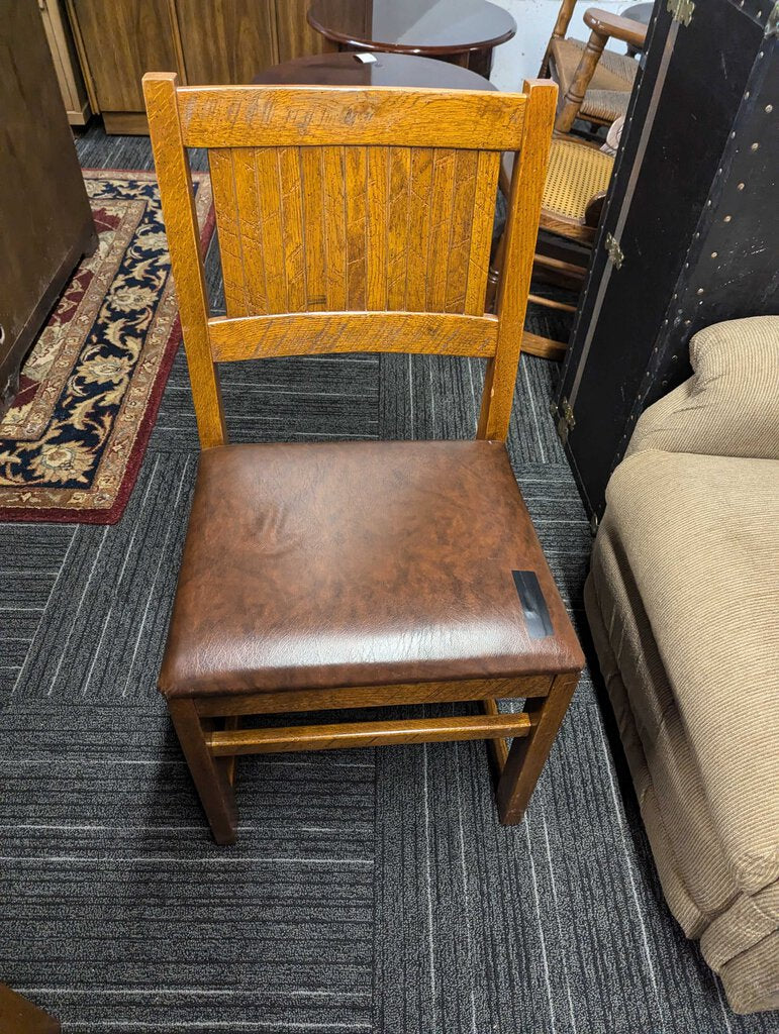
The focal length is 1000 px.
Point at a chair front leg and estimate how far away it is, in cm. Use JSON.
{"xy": [533, 747], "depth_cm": 134.0}
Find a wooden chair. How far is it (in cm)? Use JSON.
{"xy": [372, 508], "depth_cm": 133.2}
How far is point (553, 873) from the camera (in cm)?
148.1
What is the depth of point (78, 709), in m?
1.64
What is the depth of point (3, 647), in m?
1.73
